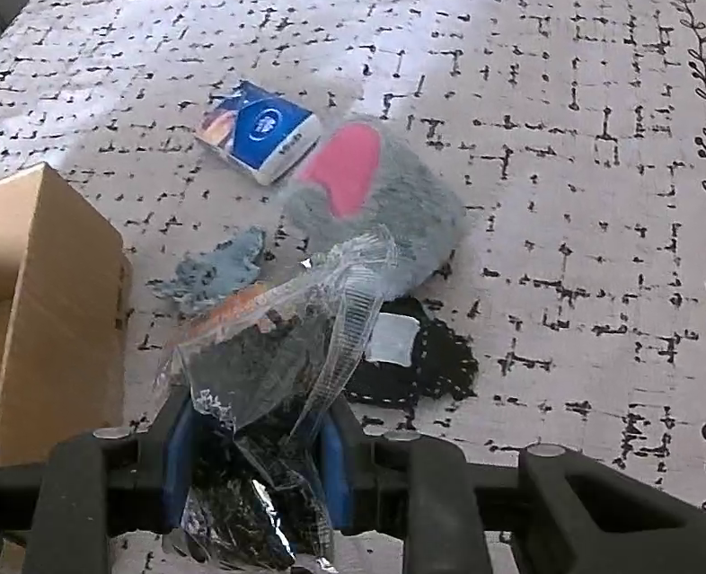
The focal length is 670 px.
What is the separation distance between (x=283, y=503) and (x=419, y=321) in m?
0.187

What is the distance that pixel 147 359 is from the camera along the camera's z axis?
1.177ft

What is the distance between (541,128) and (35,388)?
31.0 centimetres

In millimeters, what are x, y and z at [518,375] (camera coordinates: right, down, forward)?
(77, 41, 302)

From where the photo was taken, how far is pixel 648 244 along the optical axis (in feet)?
1.067

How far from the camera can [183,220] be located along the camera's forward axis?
1.340 ft

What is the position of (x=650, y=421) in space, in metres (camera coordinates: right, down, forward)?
(0.134, 0.061, 0.276)

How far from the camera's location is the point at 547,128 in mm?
379

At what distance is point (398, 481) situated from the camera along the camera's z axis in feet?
0.322

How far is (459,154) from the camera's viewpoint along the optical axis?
1.251ft

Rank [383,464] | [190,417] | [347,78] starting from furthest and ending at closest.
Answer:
[347,78], [190,417], [383,464]

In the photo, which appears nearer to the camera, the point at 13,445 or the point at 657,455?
the point at 13,445

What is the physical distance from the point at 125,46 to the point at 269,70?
0.605 ft

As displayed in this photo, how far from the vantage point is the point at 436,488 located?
0.278 feet

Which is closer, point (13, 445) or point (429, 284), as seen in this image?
point (13, 445)

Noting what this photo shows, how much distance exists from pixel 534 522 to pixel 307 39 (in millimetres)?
463

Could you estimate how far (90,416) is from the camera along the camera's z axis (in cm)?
30.9

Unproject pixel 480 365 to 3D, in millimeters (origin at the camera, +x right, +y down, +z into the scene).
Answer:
(60, 36, 307)

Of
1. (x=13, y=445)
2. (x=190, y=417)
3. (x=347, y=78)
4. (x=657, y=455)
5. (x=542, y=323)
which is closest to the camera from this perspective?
(x=190, y=417)

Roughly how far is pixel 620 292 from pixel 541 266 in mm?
43

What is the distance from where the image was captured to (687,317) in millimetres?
297

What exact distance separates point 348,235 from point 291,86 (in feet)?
0.668

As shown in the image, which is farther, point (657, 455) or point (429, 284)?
point (429, 284)
